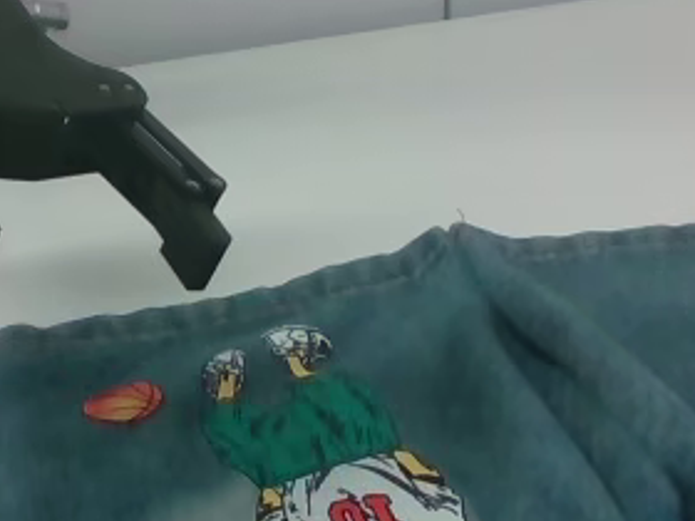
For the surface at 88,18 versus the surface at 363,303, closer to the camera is the surface at 363,303.
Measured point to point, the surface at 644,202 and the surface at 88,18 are 34.7 cm apart.
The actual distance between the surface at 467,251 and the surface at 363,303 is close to 4.7 cm.
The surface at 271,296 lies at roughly 58.2 cm from the camera.
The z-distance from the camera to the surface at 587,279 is 57.1 cm.
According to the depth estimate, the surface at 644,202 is 63.2 cm from the camera.
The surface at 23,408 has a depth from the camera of 51.7 cm.
